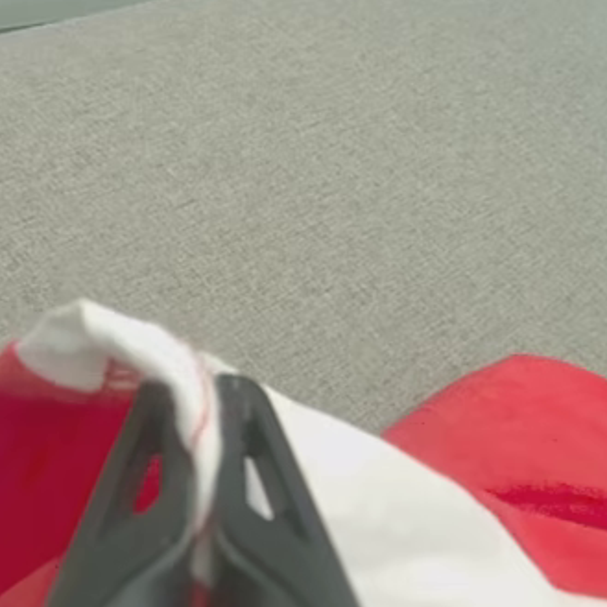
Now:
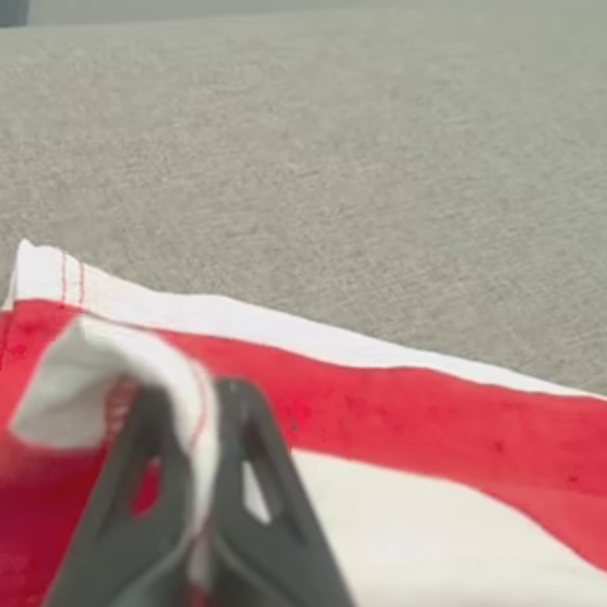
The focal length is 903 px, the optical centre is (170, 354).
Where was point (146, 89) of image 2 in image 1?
[25, 130]
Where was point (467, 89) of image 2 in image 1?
[313, 85]
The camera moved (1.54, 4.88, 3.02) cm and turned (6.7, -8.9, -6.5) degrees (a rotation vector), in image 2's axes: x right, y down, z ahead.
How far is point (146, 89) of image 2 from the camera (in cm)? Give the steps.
Match in image 1: (25, 130)
Lens distortion: small
With the camera's turn undone = (25, 130) rotated by (-6.7, 8.9, 6.5) degrees = (187, 235)
Parallax in y = 235 - 89 = 146 px
Pixels from centre = 235 - 354 = -119 px
Depth = (focal length · move down - pixels from centre · move ahead) / parallax = (903 · 4.88 - (-119) · 3.02) / 146 = (4406.64 - (-359.38)) / 146 = 4766.02 / 146 = 32.6 cm
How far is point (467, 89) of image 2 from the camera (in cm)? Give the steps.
Match in image 1: (313, 85)
Lens distortion: small
With the camera's turn undone = (313, 85) rotated by (-6.7, 8.9, 6.5) degrees = (480, 214)
Parallax in y = 214 - 89 = 125 px
Pixels from centre = 214 - 354 = -140 px
Depth = (focal length · move down - pixels from centre · move ahead) / parallax = (903 · 4.88 - (-140) · 3.02) / 125 = (4406.64 - (-422.8)) / 125 = 4829.44 / 125 = 38.6 cm
